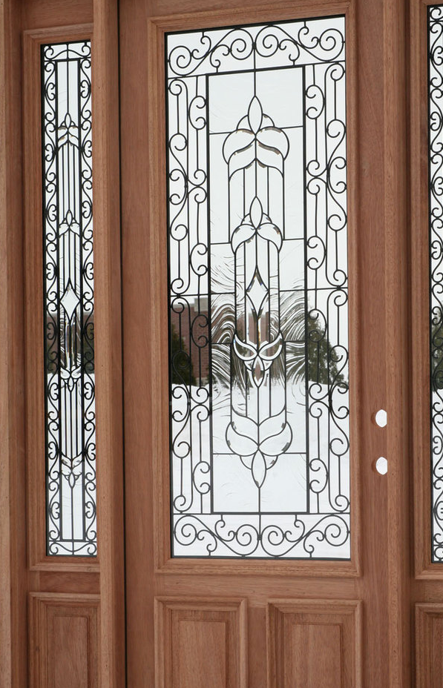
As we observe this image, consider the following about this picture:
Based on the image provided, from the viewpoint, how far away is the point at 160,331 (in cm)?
311

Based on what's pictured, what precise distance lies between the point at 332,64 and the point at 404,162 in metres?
0.39

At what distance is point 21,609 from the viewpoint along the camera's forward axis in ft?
10.4

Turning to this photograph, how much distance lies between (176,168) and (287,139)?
0.37m

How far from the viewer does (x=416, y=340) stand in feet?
9.54

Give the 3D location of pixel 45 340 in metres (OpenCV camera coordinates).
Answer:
(-0.58, -0.01, 3.23)

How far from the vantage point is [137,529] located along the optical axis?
3.13 meters

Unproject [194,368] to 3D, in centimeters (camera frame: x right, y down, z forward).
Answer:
(-9, 8, 309)

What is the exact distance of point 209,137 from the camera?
3.09m

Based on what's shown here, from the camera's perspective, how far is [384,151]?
9.59 ft

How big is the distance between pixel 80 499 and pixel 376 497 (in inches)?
38.2

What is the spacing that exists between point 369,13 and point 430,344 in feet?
3.36

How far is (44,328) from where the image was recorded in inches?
127

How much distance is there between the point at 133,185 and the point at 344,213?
0.70m

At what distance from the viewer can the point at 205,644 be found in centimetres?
305

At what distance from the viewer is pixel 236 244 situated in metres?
3.06

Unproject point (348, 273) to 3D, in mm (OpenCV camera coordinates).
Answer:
(389, -217, 2965)

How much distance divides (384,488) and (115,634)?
97 centimetres
